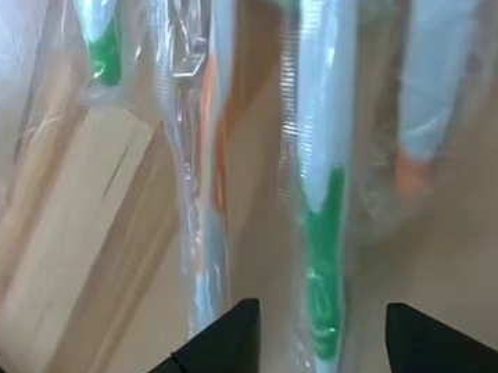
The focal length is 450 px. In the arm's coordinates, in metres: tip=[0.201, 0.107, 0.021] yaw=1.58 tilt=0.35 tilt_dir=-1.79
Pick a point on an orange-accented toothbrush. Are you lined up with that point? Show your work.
Orange-accented toothbrush: pixel (207, 196)
Spot straight below the gripper: (333, 304)
Offset right in the picture: about -0.037 m
Offset up in the picture: about 0.026 m
Picture right, in the arm's axes = (cos(yaw), sin(yaw)) = (cos(1.58), sin(1.58)) = (-0.009, 1.000)
Picture up, in the arm's axes = (-sin(yaw), cos(yaw)) = (-1.000, -0.009)
Move = offset right * picture right + offset up * picture up = -0.037 * (-0.009, 1.000) + 0.026 * (-1.000, -0.009) = (-0.026, -0.037) m
Target = tip + move = (0.201, 0.107) + (-0.026, -0.037) = (0.175, 0.070) m
Length of the move = sqrt((-0.026)^2 + (-0.037)^2) = 0.045 m
Lined up (within 0.02 m)? 0.045 >= 0.02, so no
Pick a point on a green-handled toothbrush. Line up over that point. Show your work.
Green-handled toothbrush: pixel (315, 264)
Spot straight below the gripper: (333, 304)
Offset right in the picture: about -0.004 m
Offset up in the picture: about 0.011 m
Picture right, in the arm's axes = (cos(yaw), sin(yaw)) = (cos(1.58), sin(1.58)) = (-0.009, 1.000)
Picture up, in the arm's axes = (-sin(yaw), cos(yaw)) = (-1.000, -0.009)
Move = offset right * picture right + offset up * picture up = -0.004 * (-0.009, 1.000) + 0.011 * (-1.000, -0.009) = (-0.011, -0.004) m
Target = tip + move = (0.201, 0.107) + (-0.011, -0.004) = (0.190, 0.103) m
Length of the move = sqrt((-0.011)^2 + (-0.004)^2) = 0.012 m
Lined up before the move (within 0.02 m)? 0.012 < 0.02, so yes
